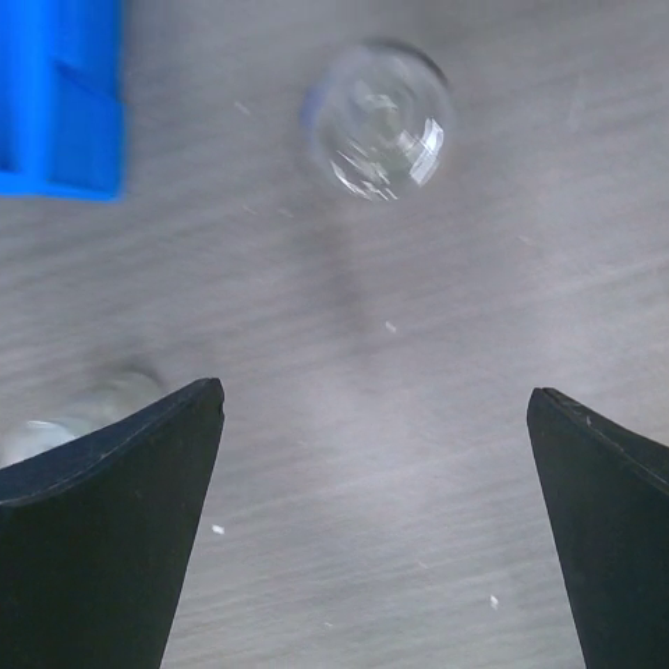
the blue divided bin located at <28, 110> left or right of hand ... left
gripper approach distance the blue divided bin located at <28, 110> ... 0.14 m
